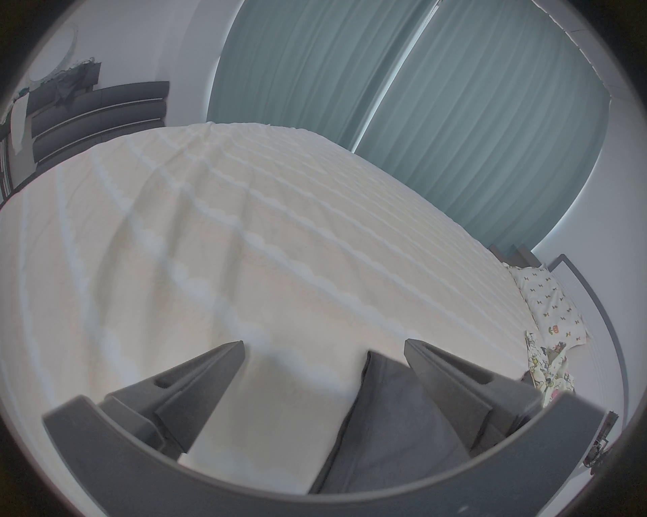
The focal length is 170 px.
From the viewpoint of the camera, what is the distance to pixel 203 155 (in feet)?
0.795

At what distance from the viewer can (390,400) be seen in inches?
4.21

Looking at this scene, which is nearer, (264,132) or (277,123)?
(264,132)

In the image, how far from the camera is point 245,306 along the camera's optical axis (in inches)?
4.77

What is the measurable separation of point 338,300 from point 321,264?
0.044 metres

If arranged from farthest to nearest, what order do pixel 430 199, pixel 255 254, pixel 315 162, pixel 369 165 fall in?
pixel 430 199, pixel 369 165, pixel 315 162, pixel 255 254

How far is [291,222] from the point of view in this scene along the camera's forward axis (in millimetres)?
212

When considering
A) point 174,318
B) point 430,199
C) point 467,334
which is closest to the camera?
point 174,318

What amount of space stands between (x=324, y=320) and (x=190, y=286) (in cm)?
10.8

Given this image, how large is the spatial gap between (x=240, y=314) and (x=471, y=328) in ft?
1.106

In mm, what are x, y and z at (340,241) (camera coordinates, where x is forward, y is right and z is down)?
(228, 24, -21)

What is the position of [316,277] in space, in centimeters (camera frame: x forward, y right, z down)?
(17.0, -0.6, 1.9)

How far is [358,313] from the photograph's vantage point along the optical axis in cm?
16.0

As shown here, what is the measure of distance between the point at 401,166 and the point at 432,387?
1384 mm

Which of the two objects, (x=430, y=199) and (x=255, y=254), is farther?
(x=430, y=199)

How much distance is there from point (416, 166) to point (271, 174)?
121.0 cm

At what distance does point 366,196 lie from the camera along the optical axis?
407mm

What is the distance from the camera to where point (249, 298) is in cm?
12.7

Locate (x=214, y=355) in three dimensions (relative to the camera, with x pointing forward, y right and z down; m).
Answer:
(0.068, -0.051, 0.046)

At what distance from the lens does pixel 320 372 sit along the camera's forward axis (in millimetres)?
111

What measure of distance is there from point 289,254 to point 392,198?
0.459 meters

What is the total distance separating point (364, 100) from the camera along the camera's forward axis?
0.925 m

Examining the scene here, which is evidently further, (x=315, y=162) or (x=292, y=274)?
(x=315, y=162)
